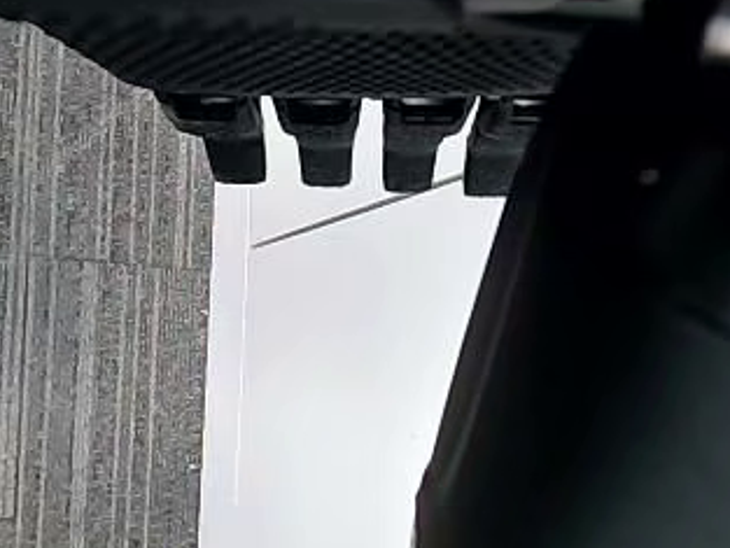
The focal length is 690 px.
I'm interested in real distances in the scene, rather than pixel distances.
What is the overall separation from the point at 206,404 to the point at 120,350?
0.296 feet

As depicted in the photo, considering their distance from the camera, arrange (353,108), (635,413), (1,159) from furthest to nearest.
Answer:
(1,159)
(353,108)
(635,413)

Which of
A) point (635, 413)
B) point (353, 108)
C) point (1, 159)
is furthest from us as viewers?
point (1, 159)

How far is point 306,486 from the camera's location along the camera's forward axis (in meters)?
0.445

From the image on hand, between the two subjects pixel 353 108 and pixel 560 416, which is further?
pixel 353 108

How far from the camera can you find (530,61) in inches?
2.77

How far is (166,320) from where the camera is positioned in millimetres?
623

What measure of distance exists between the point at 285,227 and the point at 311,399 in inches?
5.07

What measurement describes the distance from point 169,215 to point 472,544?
0.611 meters

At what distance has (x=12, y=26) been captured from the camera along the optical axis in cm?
58.2

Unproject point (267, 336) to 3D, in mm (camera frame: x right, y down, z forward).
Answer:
(-72, 47, 517)

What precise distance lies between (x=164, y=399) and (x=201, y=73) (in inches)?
22.55

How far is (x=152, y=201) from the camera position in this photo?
24.62 inches

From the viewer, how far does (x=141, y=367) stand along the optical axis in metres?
0.610

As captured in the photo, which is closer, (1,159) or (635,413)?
(635,413)

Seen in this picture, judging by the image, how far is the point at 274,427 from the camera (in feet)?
1.635

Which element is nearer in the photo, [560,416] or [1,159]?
[560,416]

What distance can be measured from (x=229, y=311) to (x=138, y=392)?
0.113 m

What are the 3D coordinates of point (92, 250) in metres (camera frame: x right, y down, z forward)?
(-0.234, -0.020, 0.599)

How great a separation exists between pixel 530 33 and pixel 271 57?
30 mm

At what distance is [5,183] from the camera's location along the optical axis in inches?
22.54

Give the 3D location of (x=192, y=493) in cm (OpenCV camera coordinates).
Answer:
(-15.5, 19.8, 62.1)

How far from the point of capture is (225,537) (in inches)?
22.21
